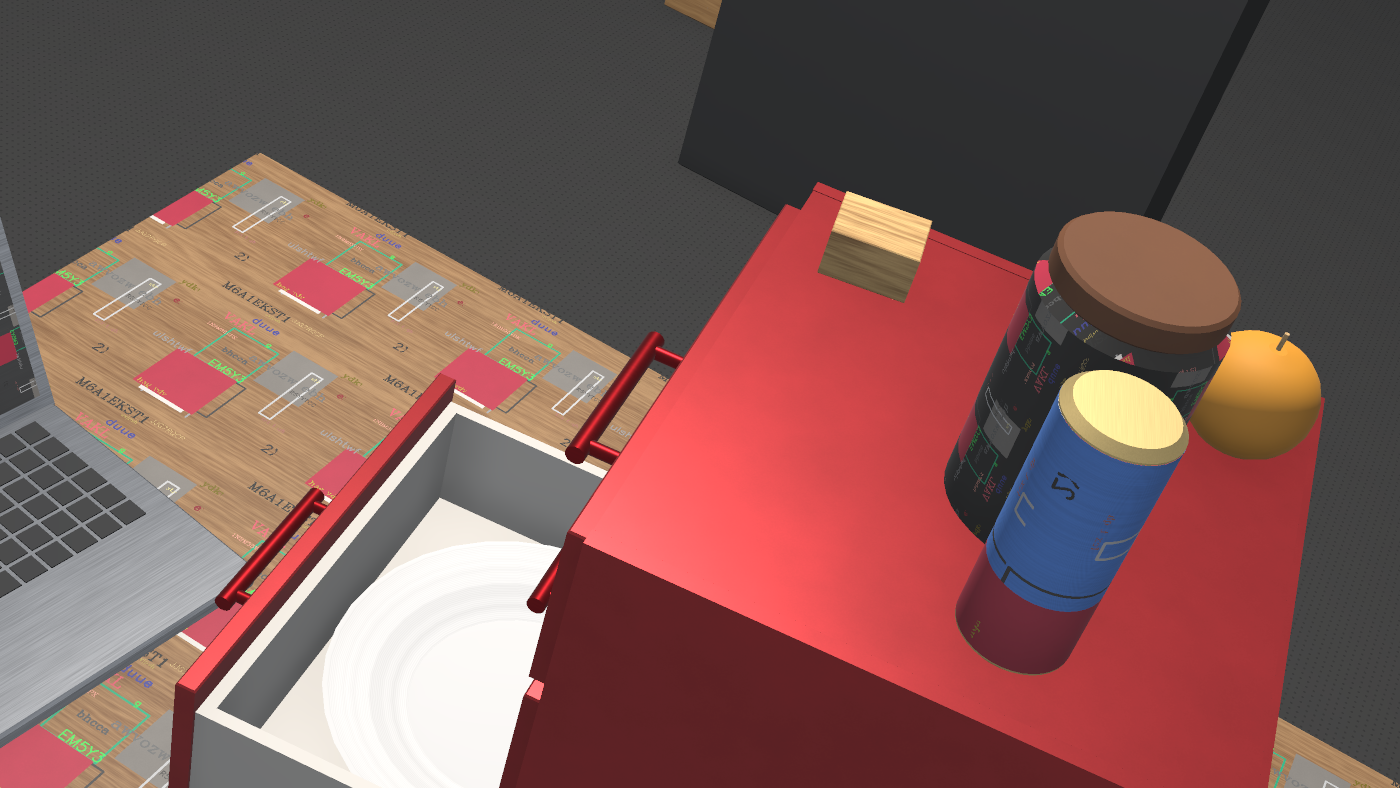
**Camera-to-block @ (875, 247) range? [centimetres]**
Depth: 92.6 centimetres.

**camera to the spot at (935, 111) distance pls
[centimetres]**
Approximately 258.2 centimetres.

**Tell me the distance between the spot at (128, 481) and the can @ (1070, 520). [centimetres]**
The distance is about 70.8 centimetres.

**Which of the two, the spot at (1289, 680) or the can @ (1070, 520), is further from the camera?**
The farther one is the spot at (1289, 680).

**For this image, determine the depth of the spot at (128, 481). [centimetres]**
The camera is 117.6 centimetres from the spot at (128, 481).

